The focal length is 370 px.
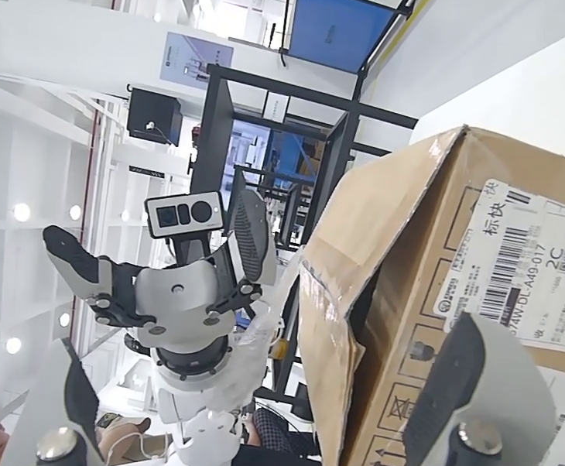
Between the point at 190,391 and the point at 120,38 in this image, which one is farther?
the point at 120,38

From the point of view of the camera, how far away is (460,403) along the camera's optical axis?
0.076 meters

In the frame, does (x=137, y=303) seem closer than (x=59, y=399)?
No

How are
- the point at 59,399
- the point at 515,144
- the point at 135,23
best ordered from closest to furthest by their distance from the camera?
the point at 59,399 → the point at 515,144 → the point at 135,23

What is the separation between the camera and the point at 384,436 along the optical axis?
21.4cm

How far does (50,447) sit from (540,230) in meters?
0.235

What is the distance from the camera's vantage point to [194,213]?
1.062 feet

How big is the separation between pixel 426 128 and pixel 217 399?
62.4cm

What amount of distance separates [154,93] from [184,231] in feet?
13.857

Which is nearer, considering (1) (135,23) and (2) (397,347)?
(2) (397,347)

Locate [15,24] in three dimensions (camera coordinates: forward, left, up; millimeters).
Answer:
(3833, 2619, 2047)

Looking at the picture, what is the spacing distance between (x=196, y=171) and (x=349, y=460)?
0.814 metres

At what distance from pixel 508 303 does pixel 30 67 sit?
4.847 m

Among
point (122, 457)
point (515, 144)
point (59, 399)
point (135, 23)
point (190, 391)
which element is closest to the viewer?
point (59, 399)

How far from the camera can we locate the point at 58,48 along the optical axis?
3900mm

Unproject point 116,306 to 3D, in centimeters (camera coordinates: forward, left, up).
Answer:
(23.7, 10.8, -4.9)

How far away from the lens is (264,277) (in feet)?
0.754

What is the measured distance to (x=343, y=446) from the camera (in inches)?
8.53

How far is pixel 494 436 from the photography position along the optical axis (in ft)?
0.216

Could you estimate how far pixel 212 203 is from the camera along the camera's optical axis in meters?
0.325

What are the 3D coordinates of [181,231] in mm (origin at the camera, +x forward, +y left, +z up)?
(322, 86, -1)

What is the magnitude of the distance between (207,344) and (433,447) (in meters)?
0.233

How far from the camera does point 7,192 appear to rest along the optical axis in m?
4.374
